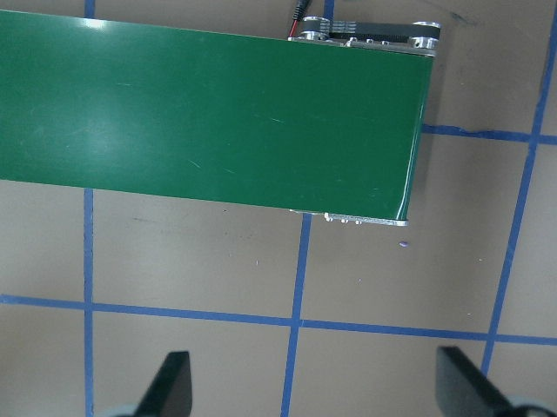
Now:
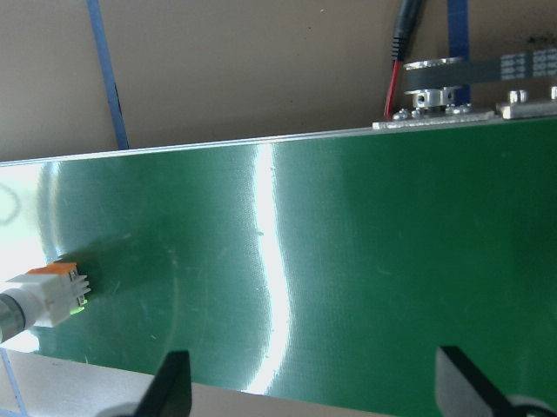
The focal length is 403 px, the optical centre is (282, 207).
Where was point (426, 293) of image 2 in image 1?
[300, 134]
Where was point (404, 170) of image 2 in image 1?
[299, 64]
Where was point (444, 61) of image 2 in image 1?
[323, 19]
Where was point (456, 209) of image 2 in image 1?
[321, 89]
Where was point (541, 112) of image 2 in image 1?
[362, 47]
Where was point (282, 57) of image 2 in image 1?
out of view
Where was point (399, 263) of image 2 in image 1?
[289, 116]
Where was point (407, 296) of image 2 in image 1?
[290, 135]
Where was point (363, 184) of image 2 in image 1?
[278, 68]
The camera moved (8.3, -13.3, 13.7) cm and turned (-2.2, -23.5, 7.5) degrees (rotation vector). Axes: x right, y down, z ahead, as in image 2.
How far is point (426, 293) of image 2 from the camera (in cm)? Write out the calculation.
Match in image 1: (300, 134)
Lens distortion: small
Corrected for the turn = (300, 134) rotated by (2.2, 23.5, -7.5) degrees = (467, 95)
Parallax in y = 95 - 293 = -198 px
Pixels from centre = 95 - 207 = -112 px
Depth = (focal length * move down - pixels from centre * move ahead) / parallax = (403 * (-13.3) - (-112) * 13.7) / (-198) = (-5359.9 - (-1534.4)) / (-198) = -3825.5 / (-198) = 19.3 cm
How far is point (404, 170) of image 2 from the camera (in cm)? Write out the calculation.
Match in image 1: (299, 64)
Lens distortion: small
Corrected for the turn = (299, 64) rotated by (2.2, 23.5, -7.5) degrees = (455, 18)
Parallax in y = 18 - 170 = -152 px
Pixels from centre = 18 - 207 = -189 px
Depth = (focal length * move down - pixels from centre * move ahead) / parallax = (403 * (-13.3) - (-189) * 13.7) / (-152) = (-5359.9 - (-2589.3)) / (-152) = -2770.6 / (-152) = 18.2 cm
